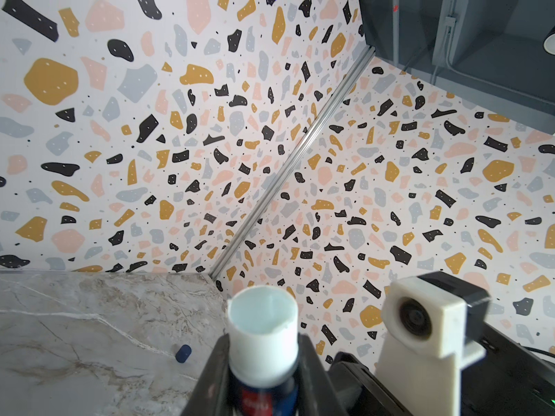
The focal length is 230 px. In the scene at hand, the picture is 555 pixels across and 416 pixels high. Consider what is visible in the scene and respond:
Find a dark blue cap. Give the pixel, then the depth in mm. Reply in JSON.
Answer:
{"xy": [184, 352], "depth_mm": 486}

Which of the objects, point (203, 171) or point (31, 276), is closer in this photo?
point (31, 276)

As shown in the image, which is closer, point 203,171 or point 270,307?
point 270,307

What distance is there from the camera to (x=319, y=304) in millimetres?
734

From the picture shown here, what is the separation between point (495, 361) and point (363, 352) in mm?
576

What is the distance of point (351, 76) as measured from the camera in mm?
823

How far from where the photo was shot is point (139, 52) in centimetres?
40.1

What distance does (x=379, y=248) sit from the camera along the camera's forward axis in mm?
710

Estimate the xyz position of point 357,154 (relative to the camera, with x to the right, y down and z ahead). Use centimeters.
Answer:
(26.3, -16.4, 79.4)

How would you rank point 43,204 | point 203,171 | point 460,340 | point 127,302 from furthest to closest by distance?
point 203,171, point 127,302, point 43,204, point 460,340

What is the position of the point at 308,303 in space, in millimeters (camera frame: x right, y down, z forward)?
(99, 292, 747)

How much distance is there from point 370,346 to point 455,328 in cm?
63.8

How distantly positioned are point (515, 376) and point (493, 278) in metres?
0.583

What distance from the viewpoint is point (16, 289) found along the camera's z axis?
1.254 feet

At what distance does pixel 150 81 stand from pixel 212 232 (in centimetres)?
46.1

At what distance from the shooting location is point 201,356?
0.531 m

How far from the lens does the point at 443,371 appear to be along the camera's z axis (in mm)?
127

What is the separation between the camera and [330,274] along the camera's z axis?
74.4cm
